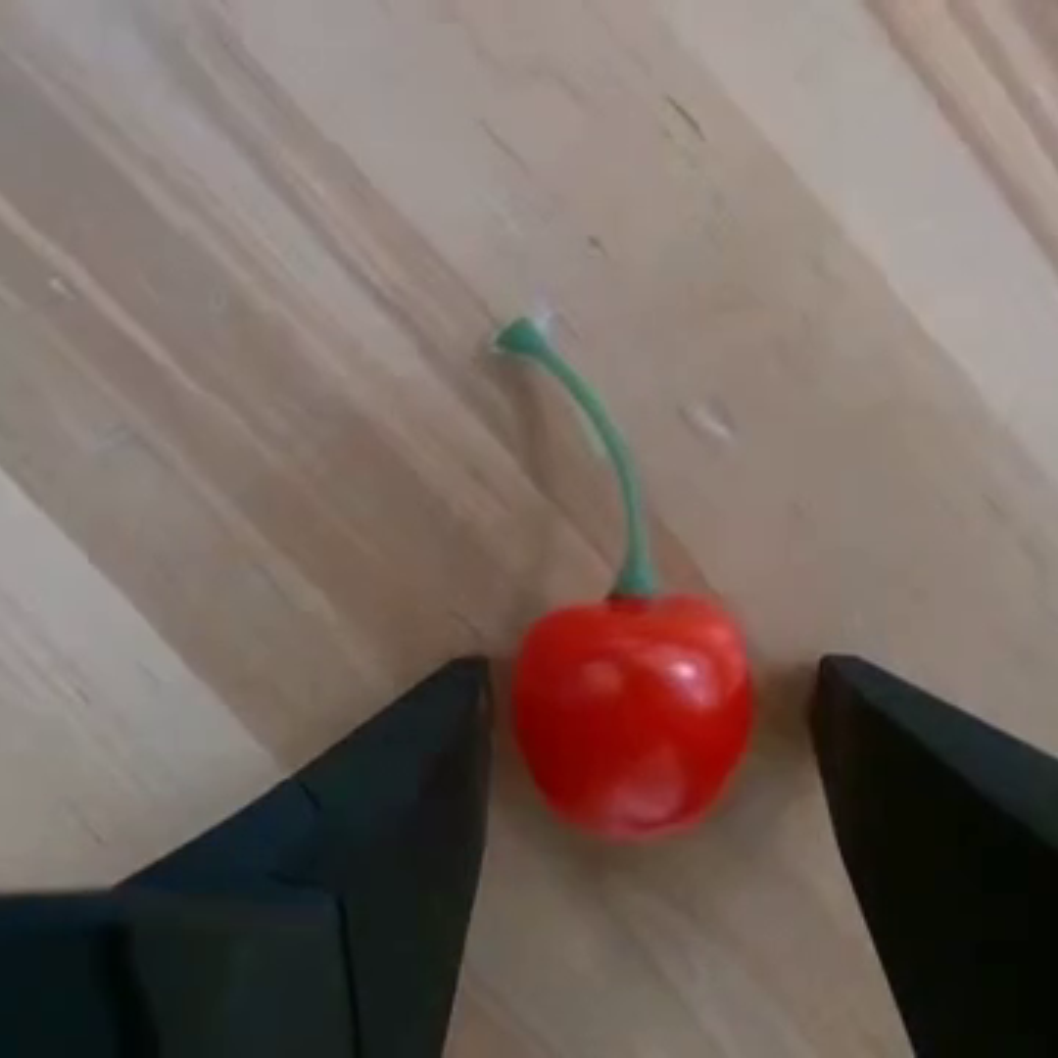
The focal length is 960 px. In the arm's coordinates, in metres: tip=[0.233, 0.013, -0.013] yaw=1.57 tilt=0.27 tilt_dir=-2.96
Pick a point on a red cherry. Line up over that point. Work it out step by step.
Red cherry: pixel (633, 706)
Spot straight below the gripper: (667, 698)
Gap right in the picture ≈ -0.004 m
Gap up in the picture ≈ 0.003 m
Picture right, in the arm's axes = (cos(yaw), sin(yaw)) = (cos(1.57), sin(1.57)) = (0.001, 1.000)
Picture up, in the arm's axes = (-sin(yaw), cos(yaw)) = (-1.000, 0.001)
Move = gap right × picture right + gap up × picture up = -0.004 × (0.001, 1.000) + 0.003 × (-1.000, 0.001) = (-0.003, -0.004) m
New position = tip + move = (0.233, 0.013) + (-0.003, -0.004) = (0.230, 0.009) m
Length of the move = √((-0.003)² + (-0.004)²) = 0.005 m
Lined up before moving (within 0.02 m)? 0.005 < 0.02, so yes
